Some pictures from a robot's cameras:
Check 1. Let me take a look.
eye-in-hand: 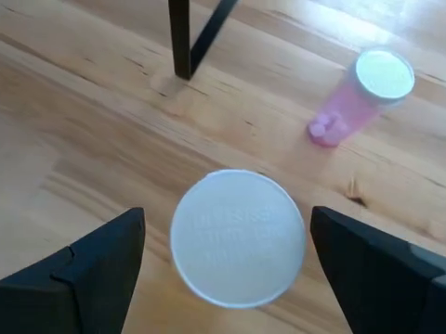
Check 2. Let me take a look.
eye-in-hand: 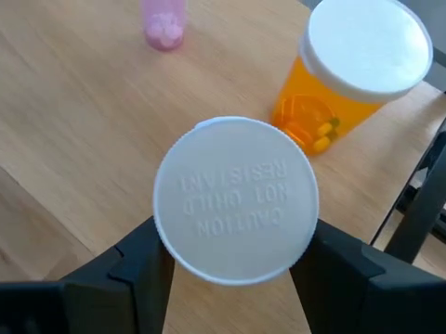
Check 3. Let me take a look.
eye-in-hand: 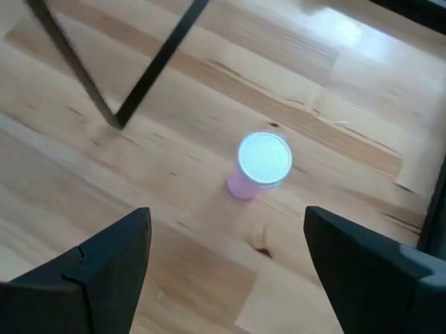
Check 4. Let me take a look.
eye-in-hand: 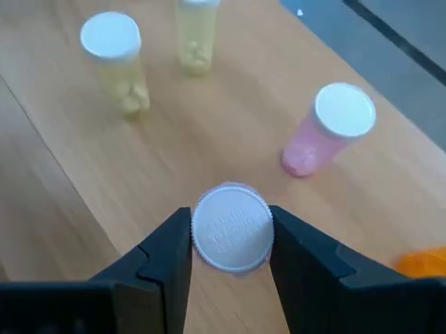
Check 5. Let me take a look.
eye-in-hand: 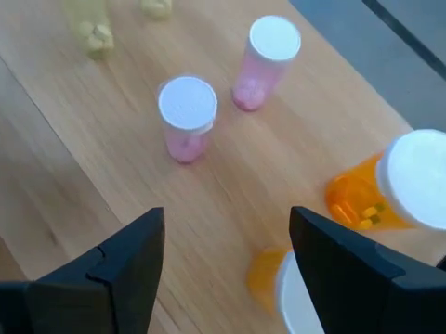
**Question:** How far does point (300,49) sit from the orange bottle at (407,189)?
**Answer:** About 5.3 inches apart.

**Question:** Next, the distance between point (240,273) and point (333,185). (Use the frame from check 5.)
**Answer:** Close to 3.1 inches.

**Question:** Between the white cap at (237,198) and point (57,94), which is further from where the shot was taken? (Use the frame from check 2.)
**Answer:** It's point (57,94).

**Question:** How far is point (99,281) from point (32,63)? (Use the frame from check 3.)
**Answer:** It's about 8.5 inches.

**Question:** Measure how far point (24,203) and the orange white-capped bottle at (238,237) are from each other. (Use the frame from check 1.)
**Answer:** The distance is about 5.2 inches.

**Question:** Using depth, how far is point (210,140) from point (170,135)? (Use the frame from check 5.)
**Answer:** Approximately 2.1 inches.

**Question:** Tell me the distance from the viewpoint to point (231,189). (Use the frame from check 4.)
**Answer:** About 3.8 inches from the camera.

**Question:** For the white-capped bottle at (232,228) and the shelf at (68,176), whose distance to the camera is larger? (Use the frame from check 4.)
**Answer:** The shelf is farther.

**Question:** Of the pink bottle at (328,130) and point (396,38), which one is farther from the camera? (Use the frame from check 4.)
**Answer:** The more distant is point (396,38).

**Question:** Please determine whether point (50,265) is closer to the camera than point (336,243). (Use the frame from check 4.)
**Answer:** no

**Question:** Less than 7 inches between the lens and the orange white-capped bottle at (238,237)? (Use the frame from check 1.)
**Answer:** yes

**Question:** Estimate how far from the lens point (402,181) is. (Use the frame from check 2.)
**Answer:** I'd say 6.4 inches.

